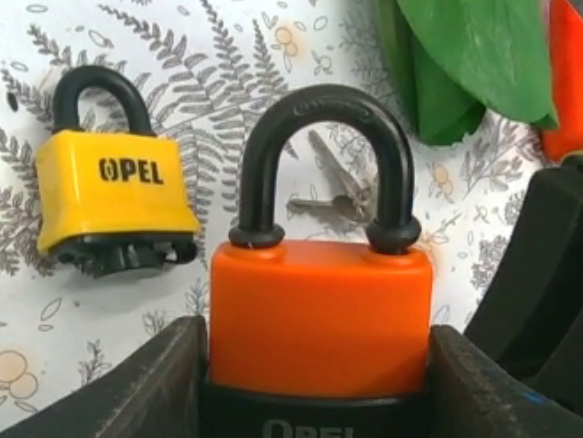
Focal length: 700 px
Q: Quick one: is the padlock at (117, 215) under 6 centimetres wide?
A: yes
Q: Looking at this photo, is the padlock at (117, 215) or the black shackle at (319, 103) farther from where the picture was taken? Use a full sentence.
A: From the camera's viewpoint, the farther of the padlock at (117, 215) and the black shackle at (319, 103) is the padlock.
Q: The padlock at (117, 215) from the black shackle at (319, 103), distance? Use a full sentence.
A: The estimated distance from the black shackle at (319, 103) to the padlock at (117, 215) is 11.0 centimetres.
